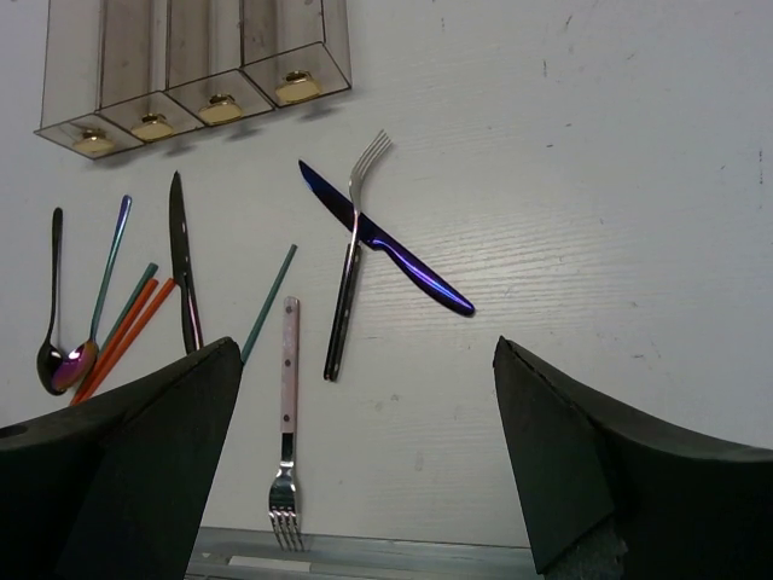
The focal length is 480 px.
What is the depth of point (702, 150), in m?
0.337
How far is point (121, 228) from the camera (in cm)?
49.6
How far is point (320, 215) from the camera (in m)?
0.426
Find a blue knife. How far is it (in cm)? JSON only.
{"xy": [375, 236], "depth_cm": 40.3}
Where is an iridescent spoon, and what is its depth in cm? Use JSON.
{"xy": [81, 359], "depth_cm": 46.5}
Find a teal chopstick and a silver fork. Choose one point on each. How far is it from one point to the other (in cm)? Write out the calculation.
Teal chopstick: at (291, 253), depth ≈ 42.7 cm
Silver fork: at (283, 494), depth ≈ 38.9 cm
Offset in the image plane ≈ 20.3 cm
Depth offset = 42.7 - 38.9 = 3.8 cm
Straight-line distance = sqrt(offset in the image plane^2 + depth offset^2) = sqrt(20.3^2 + 3.8^2) = 20.7 cm
